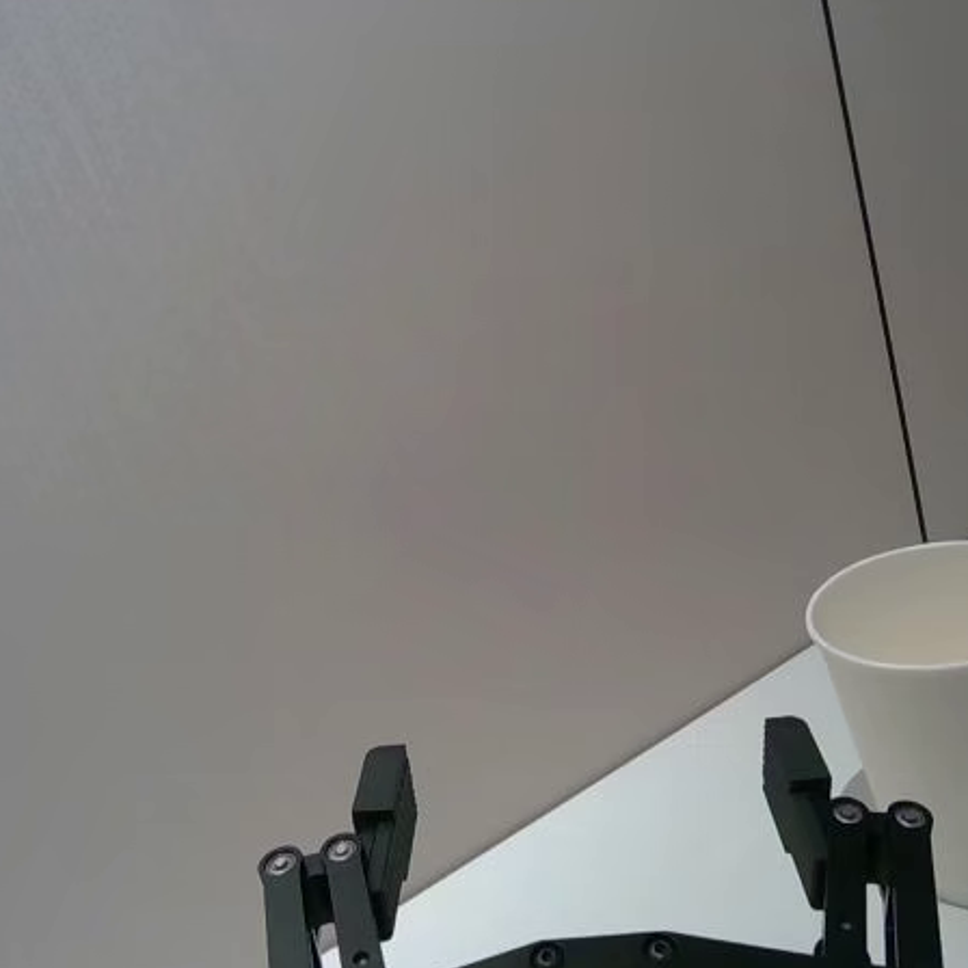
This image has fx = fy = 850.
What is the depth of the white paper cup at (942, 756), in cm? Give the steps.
Actual span ≈ 12.8 cm
Endpoints: (942, 543), (942, 895)
Apparent span = 895 - 543 = 352 px
Distance from the camera = focal length × actual span / apparent span = 850 × 12.8 / 352 = 30.9 cm
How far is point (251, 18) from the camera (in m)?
0.317
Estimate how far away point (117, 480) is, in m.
0.316
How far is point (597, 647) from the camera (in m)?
0.423
